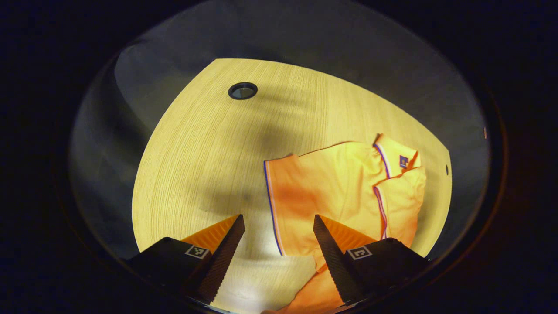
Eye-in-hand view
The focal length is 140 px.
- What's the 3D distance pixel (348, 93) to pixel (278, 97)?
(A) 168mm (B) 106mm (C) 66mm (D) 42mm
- A
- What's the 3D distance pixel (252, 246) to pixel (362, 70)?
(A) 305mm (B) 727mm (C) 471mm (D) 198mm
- C
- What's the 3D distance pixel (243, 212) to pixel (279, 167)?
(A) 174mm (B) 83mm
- B
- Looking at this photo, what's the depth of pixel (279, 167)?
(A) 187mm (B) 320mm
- A
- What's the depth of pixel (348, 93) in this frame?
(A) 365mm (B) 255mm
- B
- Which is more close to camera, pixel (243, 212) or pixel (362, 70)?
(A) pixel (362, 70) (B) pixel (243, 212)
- B
